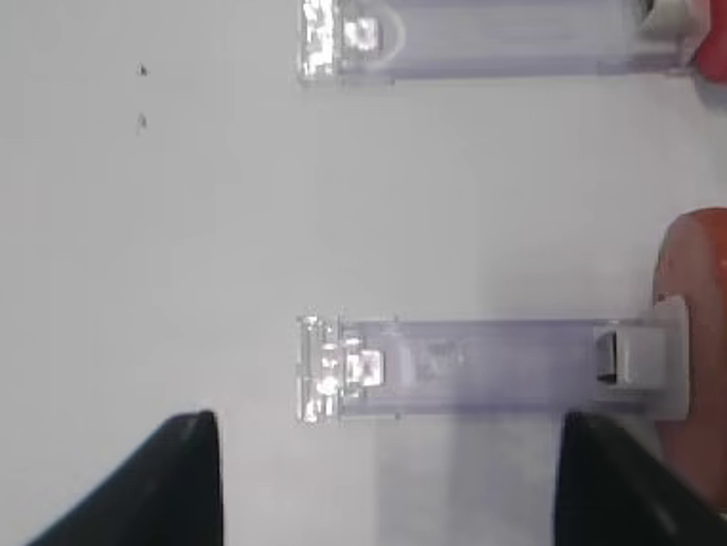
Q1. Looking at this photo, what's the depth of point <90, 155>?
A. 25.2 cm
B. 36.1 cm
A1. B

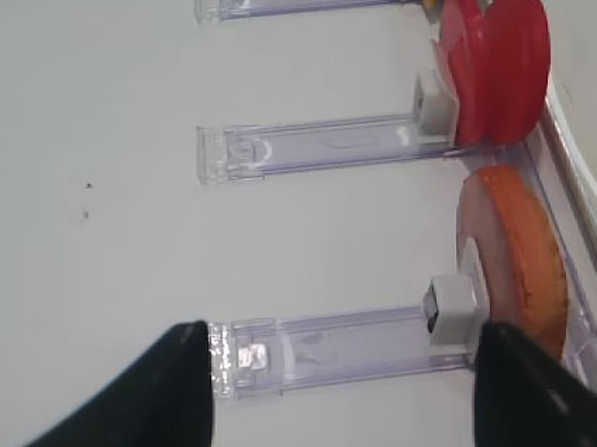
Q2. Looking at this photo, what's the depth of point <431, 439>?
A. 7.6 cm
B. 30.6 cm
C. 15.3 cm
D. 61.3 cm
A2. B

